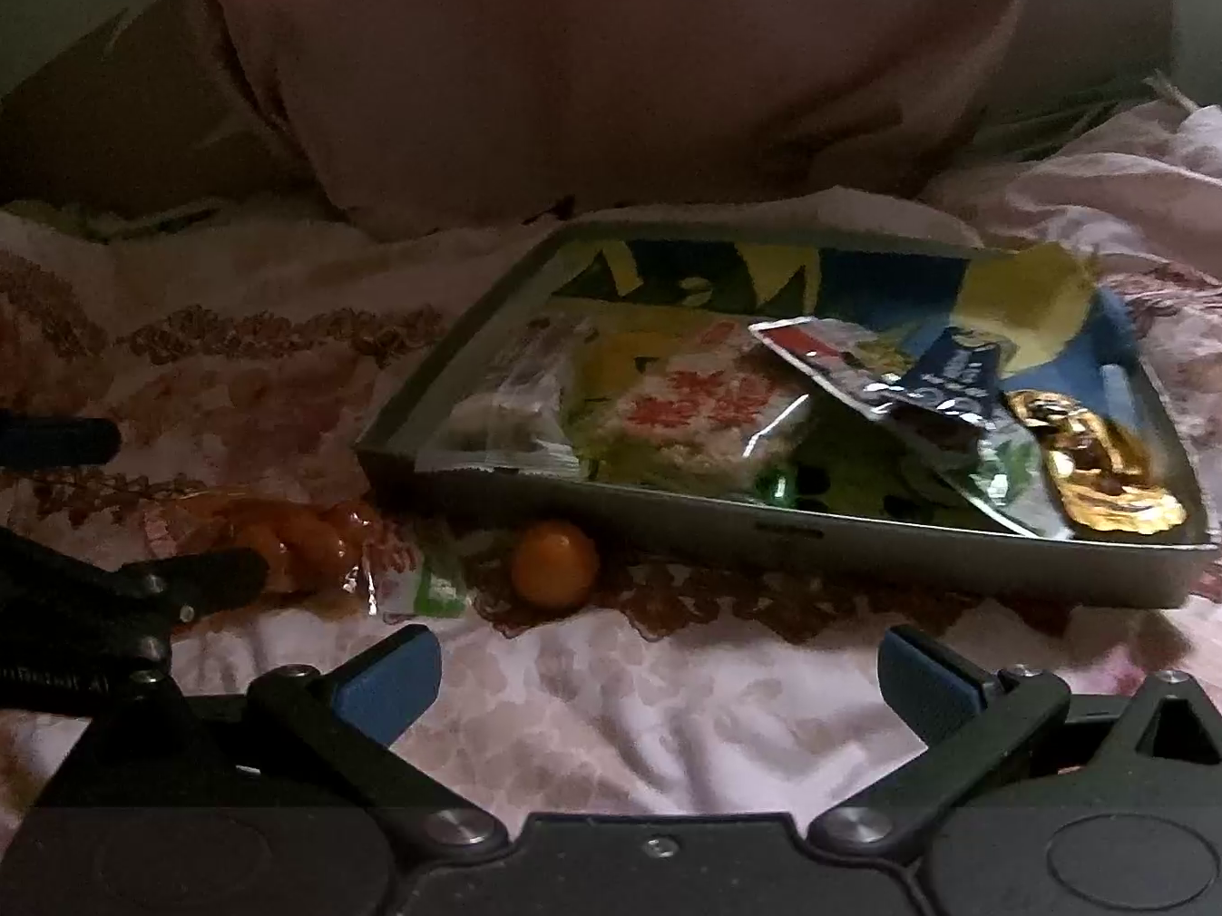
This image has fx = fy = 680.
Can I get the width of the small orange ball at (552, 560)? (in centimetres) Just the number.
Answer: 3.1
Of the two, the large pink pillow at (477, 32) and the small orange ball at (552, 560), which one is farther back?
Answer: large pink pillow
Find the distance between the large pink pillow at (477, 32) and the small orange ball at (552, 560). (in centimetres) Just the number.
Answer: 58.8
